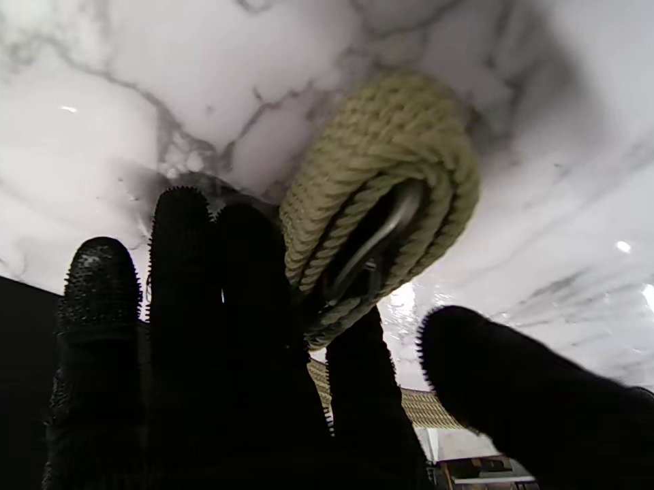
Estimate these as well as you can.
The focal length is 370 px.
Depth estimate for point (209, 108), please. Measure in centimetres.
9.8 cm.

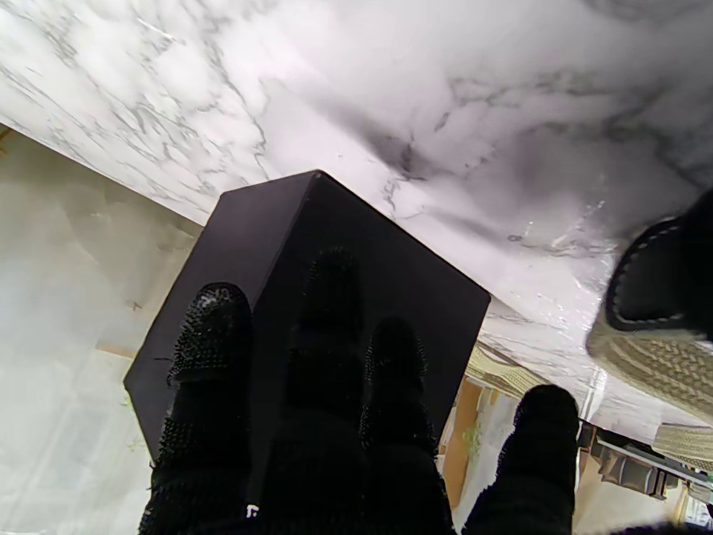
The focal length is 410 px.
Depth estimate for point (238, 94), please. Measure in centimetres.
14.9 cm.

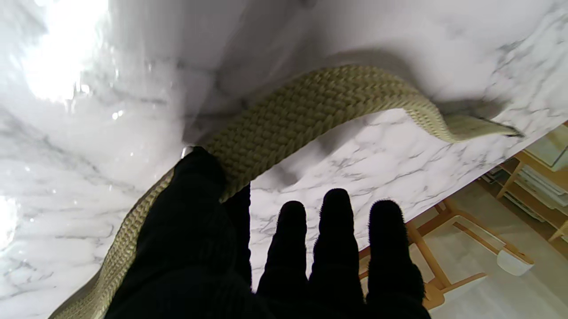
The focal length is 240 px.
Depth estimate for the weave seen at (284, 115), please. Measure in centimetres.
10.3 cm.

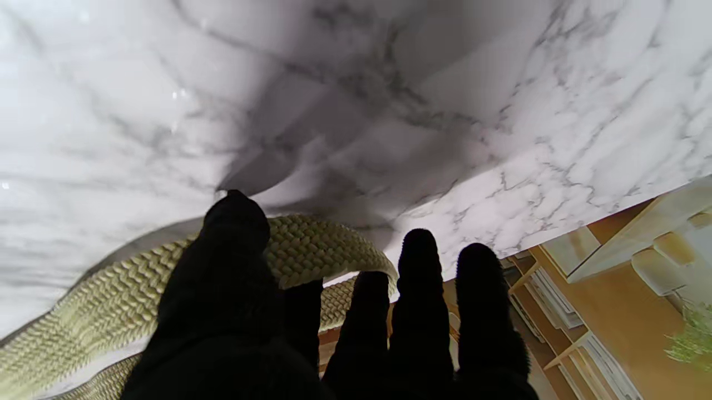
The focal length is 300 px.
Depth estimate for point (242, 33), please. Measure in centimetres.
7.4 cm.

